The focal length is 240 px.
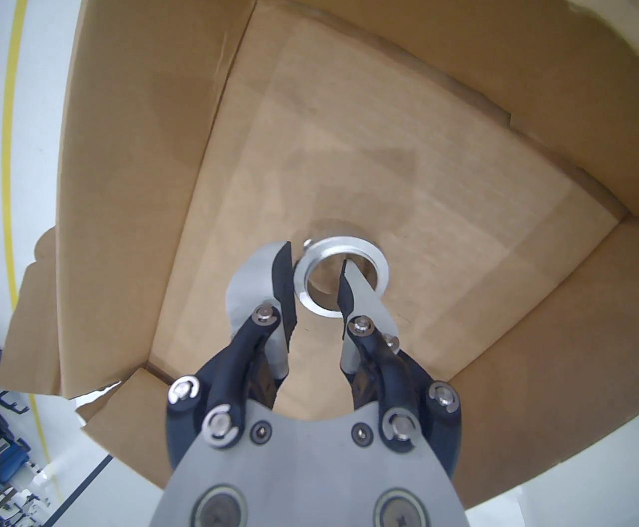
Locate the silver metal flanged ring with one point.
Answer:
(339,246)

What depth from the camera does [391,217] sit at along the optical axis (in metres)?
0.124

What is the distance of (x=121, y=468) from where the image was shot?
513mm

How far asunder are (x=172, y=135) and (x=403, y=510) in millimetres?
168

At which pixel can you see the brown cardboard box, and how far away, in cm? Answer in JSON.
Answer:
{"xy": [349, 149], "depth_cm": 11.8}

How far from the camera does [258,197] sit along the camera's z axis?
0.141m

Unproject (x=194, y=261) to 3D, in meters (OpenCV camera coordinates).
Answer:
(-0.085, -0.004, 0.170)

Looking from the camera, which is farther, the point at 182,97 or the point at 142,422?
the point at 142,422

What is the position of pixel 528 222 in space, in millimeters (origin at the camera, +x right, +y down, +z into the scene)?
(104, -21, 109)

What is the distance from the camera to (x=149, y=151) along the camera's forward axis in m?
0.117

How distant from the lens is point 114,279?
147 mm

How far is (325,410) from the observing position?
0.599ft

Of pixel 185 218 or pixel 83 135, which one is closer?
pixel 83 135

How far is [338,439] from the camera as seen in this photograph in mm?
58

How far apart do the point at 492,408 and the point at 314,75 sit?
187mm

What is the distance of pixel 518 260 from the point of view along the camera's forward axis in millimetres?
116

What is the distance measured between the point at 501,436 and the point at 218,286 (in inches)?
7.16

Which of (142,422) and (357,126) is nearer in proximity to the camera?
(357,126)

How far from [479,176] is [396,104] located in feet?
0.168
